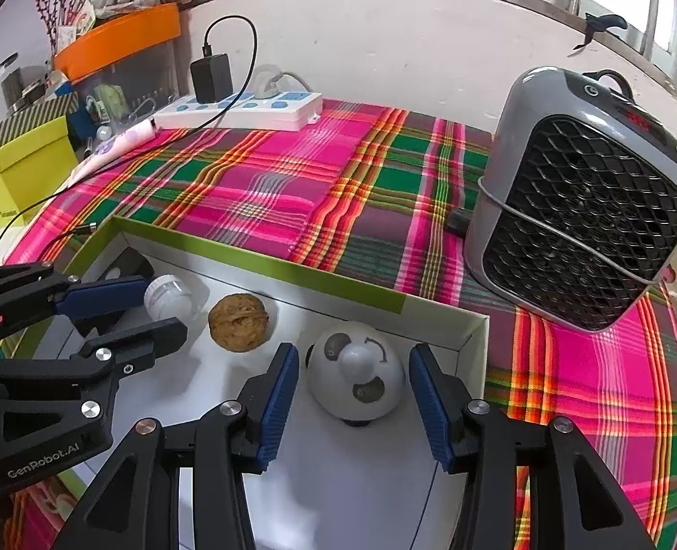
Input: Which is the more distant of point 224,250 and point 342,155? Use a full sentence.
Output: From the camera's viewpoint, the farther of point 224,250 and point 342,155 is point 342,155.
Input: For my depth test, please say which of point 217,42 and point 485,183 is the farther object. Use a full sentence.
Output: When point 217,42 and point 485,183 are compared by camera distance, the farther is point 217,42.
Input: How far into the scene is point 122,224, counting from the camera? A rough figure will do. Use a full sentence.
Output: The distance between the lens and point 122,224 is 164 mm.
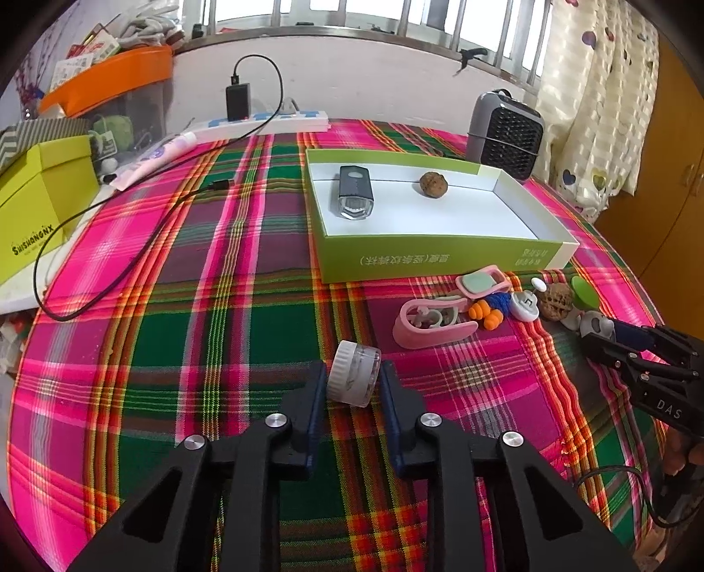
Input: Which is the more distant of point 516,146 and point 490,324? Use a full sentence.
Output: From the camera's viewpoint, the farther of point 516,146 and point 490,324 is point 516,146.
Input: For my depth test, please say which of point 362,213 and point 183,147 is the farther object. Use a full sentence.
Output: When point 362,213 and point 183,147 are compared by camera distance, the farther is point 183,147.
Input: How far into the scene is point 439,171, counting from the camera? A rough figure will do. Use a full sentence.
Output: The distance between the lens and point 439,171 is 268 mm.
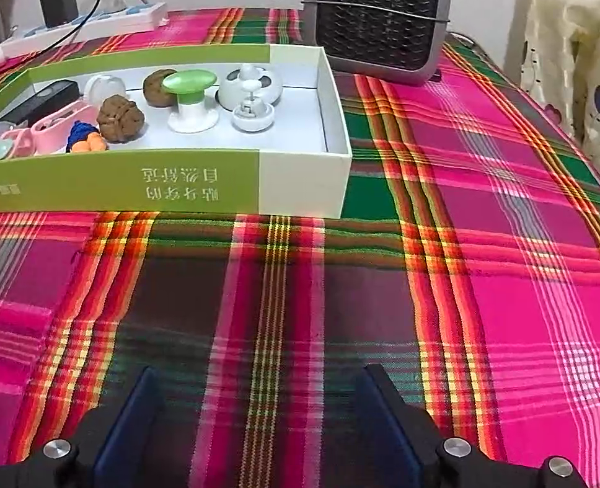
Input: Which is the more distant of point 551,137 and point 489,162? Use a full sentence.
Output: From the camera's viewpoint, the farther of point 551,137 and point 489,162 is point 551,137.
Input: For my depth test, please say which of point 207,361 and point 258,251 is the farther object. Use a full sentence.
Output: When point 207,361 and point 258,251 are compared by camera distance, the farther is point 258,251.
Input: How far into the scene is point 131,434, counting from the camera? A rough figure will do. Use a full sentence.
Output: The distance between the lens and point 131,434 is 78 mm.
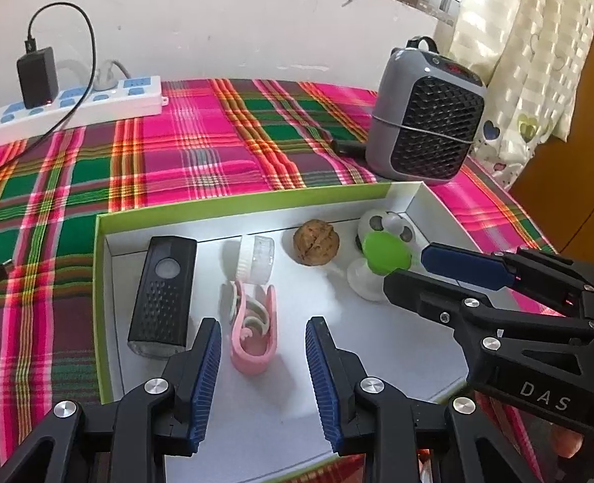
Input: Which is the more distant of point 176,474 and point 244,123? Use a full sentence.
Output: From the camera's viewpoint, the farther of point 176,474 and point 244,123 is point 244,123.
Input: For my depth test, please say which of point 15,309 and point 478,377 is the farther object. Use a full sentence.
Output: When point 15,309 and point 478,377 are compared by camera distance, the farther is point 15,309.
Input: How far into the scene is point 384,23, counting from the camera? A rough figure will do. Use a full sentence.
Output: The distance between the lens and point 384,23 is 488 mm.
